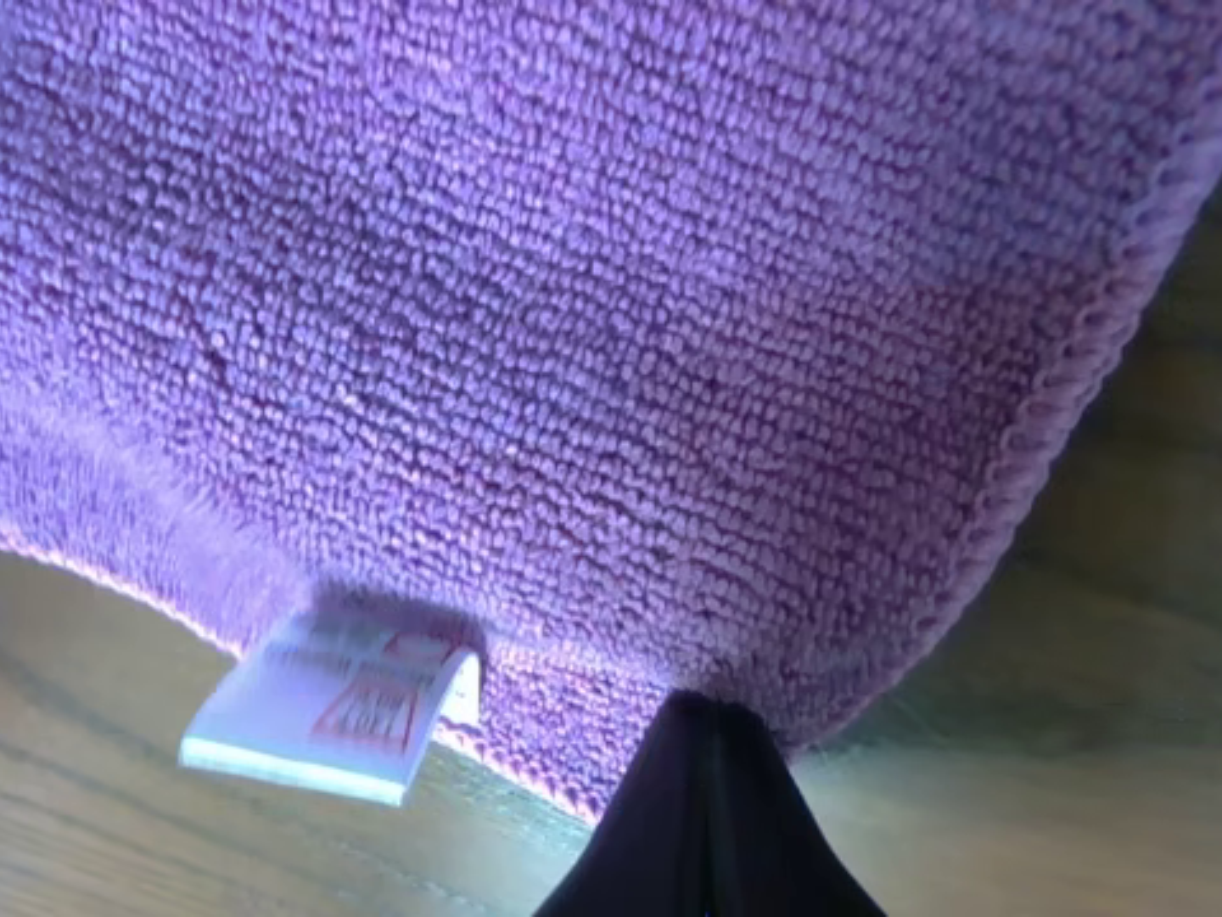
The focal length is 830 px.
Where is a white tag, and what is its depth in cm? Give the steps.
Pixel: (316, 717)
Edge pixels: (319, 788), (350, 620)
Size in the image = sqrt((350 - 319)**2 + (788 - 620)**2) = 171 px
Real size ~ 2.0 cm
Depth = focal length * real size / size in the image = 830 * 2.0 / 171 = 9.7 cm
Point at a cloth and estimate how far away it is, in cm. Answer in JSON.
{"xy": [548, 322], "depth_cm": 7.8}
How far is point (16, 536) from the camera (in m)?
0.106
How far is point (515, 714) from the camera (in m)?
0.101
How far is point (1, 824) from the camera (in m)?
0.154
